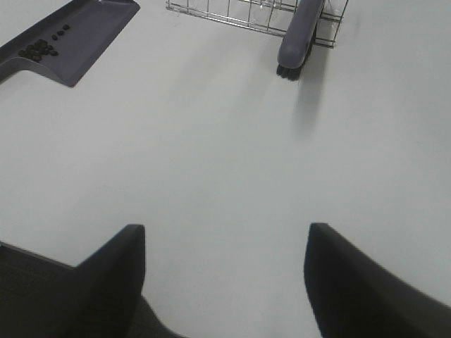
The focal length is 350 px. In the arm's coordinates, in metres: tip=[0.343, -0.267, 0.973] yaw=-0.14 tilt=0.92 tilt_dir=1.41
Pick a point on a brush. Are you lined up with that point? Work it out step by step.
Brush: pixel (300, 39)
Where the gripper would land, going straight down: (211, 330)
Gap right in the image ≈ 0.096 m
Gap up in the image ≈ 0.293 m
Image right, in the arm's axes = (cos(yaw), sin(yaw)) = (cos(-0.14), sin(-0.14)) = (0.990, -0.140)
Image up, in the arm's axes = (-sin(yaw), cos(yaw)) = (0.140, 0.990)
Move = gap right × image right + gap up × image up = 0.096 × (0.990, -0.140) + 0.293 × (0.140, 0.990) = (0.136, 0.277) m
New position = tip + move = (0.343, -0.267) + (0.136, 0.277) = (0.479, 0.010) m
Length of the move = √(0.136² + 0.277²) = 0.309 m
Lined up (within 0.02 m)? 0.309 ≥ 0.02, so no
